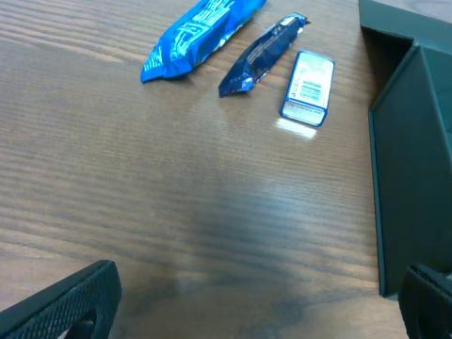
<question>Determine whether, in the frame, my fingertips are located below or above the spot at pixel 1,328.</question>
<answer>The fingertips appear above the spot at pixel 1,328 in the frame.</answer>
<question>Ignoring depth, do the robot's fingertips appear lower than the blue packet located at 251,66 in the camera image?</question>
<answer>Yes.</answer>
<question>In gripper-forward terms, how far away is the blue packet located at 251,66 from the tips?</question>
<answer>Roughly 211 millimeters ahead of the tips.</answer>
